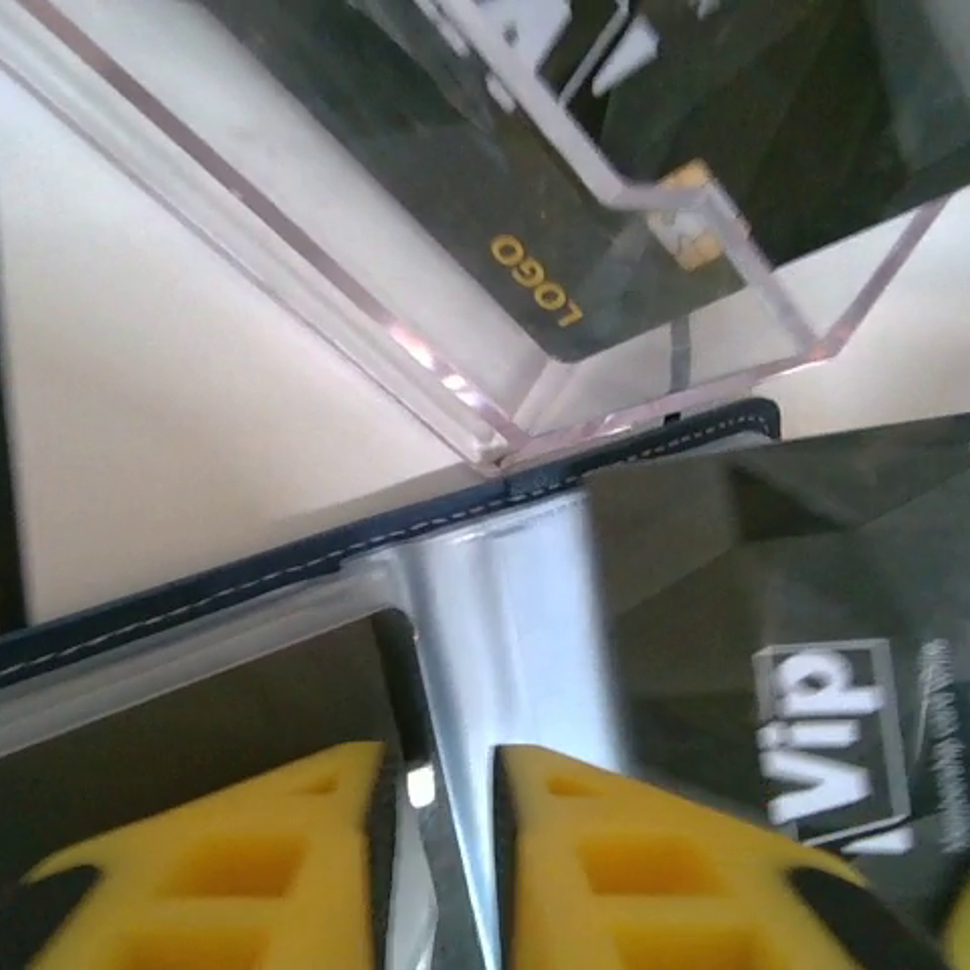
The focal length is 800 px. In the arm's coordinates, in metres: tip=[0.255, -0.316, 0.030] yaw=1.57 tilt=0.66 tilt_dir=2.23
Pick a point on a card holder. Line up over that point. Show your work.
Card holder: at (429, 631)
Where the gripper would land: (413, 759)
Error right in the image ≈ 0.005 m
Error up in the image ≈ 0.015 m
Image right, in the arm's axes = (cos(yaw), sin(yaw)) = (cos(1.57), sin(1.57)) = (0.001, 1.000)
Image up, in the arm's axes = (-sin(yaw), cos(yaw)) = (-1.000, 0.001)
Move = error right × image right + error up × image up = 0.005 × (0.001, 1.000) + 0.015 × (-1.000, 0.001) = (-0.015, 0.005) m
Target = tip + move = (0.255, -0.316) + (-0.015, 0.005) = (0.240, -0.311) m
Distance to move = √((-0.015)² + 0.005²) = 0.016 m
Lined up already (within 0.02 m)? 0.016 < 0.02, so yes
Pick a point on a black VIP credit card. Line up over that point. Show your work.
Black VIP credit card: at (833, 625)
Where the gripper would land: (413, 759)
Error right in the image ≈ 0.058 m
Error up in the image ≈ 0.014 m
Image right, in the arm's axes = (cos(yaw), sin(yaw)) = (cos(1.57), sin(1.57)) = (0.001, 1.000)
Image up, in the arm's axes = (-sin(yaw), cos(yaw)) = (-1.000, 0.001)
Move = error right × image right + error up × image up = 0.058 × (0.001, 1.000) + 0.014 × (-1.000, 0.001) = (-0.014, 0.058) m
Target = tip + move = (0.255, -0.316) + (-0.014, 0.058) = (0.241, -0.258) m
Distance to move = √((-0.014)² + 0.058²) = 0.060 m
Lined up already (within 0.02 m)? 0.060 ≥ 0.02, so no
